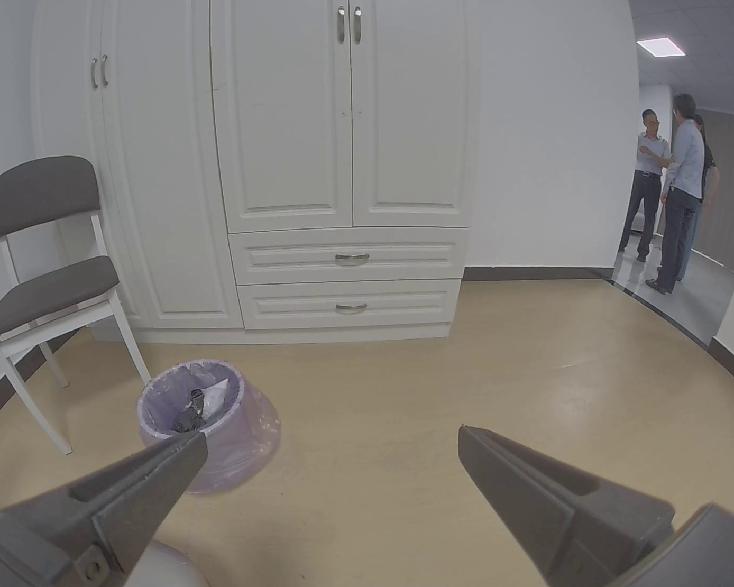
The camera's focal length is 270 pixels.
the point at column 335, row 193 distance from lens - 79cm
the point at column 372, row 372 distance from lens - 91cm
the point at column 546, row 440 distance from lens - 66cm
